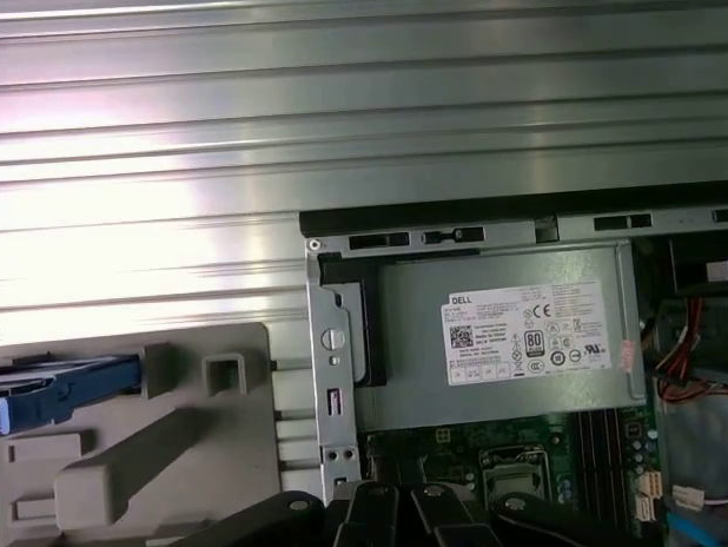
Verify: the surface at (266, 536) has smaller depth from the camera than the surface at (652, 59). Return a boolean.

true

Find the real distance, not the image one, between the surface at (460, 38) and the surface at (204, 71). In centimeters, please.

around 21.4 cm

How far off is the surface at (214, 44) from whoever took this picture, in centimeters?

around 38.5 cm

Need depth of the surface at (419, 64) from the camera. In centimeters, please.

around 38.7 cm

I want to know how far the surface at (460, 38) is from the camera. In centimeters, please.

around 38.8 cm

I want to know how far the surface at (204, 71) is from the camera. In centimeters, please.

around 38.4 cm

Tell me the distance from the viewpoint to the surface at (298, 314). In centimeters, please.

around 37.3 cm

